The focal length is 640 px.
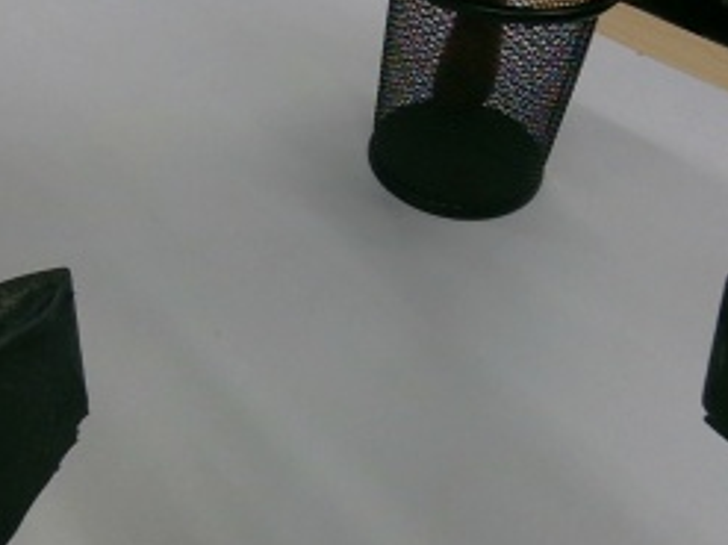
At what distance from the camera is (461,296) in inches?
9.94

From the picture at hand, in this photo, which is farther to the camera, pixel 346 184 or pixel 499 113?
pixel 346 184

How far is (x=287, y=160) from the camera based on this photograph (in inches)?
11.64

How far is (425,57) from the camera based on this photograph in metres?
0.233

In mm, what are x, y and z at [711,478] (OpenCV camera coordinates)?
(111, 66, 212)

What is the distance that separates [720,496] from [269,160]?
0.710ft

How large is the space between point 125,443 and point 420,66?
0.546 ft

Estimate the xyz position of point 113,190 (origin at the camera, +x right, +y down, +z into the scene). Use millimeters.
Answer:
(-109, -36, 273)

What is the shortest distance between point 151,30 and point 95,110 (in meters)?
0.079

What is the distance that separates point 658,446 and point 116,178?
0.237 m

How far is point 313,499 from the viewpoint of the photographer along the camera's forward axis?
0.642ft

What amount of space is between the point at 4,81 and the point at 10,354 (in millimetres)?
312

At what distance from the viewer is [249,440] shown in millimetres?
205

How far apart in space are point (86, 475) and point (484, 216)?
0.604ft

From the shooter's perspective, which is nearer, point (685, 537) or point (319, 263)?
point (685, 537)

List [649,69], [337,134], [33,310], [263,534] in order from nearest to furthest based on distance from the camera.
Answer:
[33,310]
[263,534]
[337,134]
[649,69]

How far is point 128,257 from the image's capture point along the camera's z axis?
25.0 cm

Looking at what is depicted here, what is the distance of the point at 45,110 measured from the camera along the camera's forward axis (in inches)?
12.01

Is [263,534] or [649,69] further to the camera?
[649,69]

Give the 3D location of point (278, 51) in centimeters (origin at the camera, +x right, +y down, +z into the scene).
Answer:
(-4.9, -12.5, 35.6)

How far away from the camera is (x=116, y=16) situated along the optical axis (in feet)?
1.204

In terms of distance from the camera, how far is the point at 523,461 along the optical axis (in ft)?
0.690

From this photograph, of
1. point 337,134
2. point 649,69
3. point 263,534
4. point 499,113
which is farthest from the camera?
point 649,69
